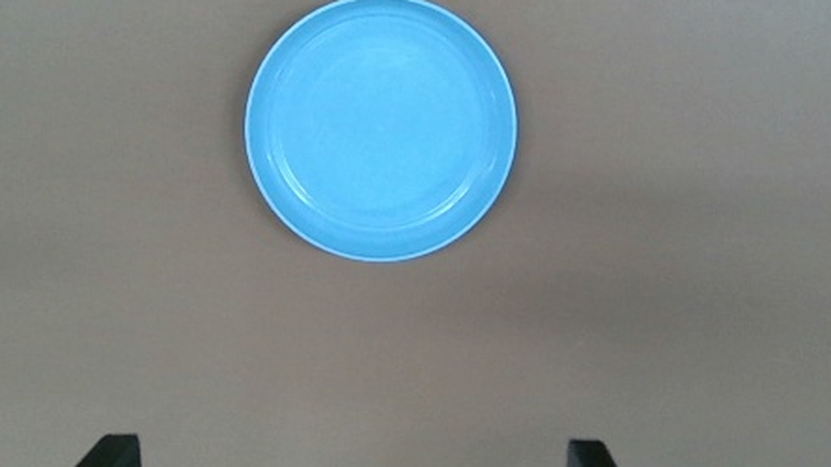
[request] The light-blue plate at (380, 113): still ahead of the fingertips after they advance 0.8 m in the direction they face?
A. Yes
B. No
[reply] B
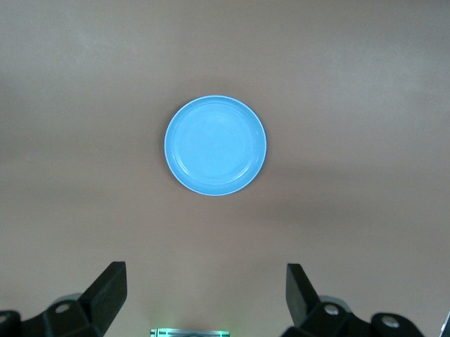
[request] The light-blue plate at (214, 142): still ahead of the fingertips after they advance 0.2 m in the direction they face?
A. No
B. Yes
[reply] B
